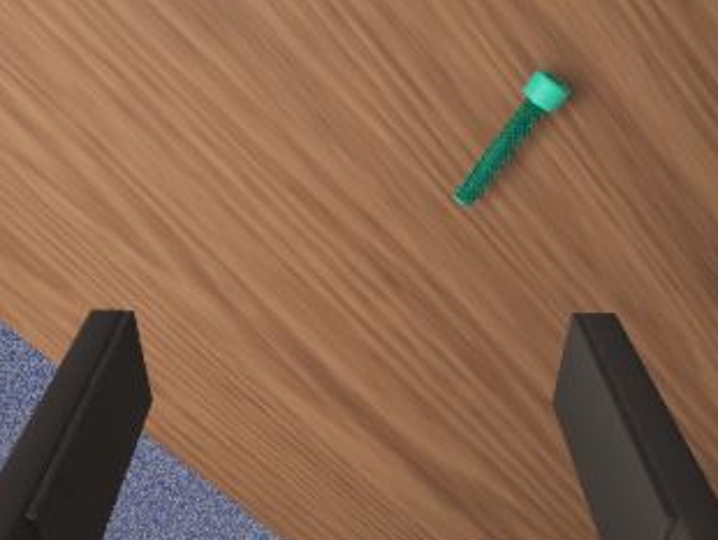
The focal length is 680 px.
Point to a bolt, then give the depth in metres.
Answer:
(513, 133), 0.279 metres

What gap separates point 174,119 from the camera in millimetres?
308

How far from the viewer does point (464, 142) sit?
296 millimetres

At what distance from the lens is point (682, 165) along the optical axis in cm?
28.8

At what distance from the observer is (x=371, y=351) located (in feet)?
1.187

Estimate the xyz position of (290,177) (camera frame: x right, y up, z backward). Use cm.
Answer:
(-3.2, 4.2, -31.5)

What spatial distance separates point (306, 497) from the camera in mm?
431

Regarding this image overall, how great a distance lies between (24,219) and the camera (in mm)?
347

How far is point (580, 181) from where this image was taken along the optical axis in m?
0.298

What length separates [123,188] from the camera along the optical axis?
330mm
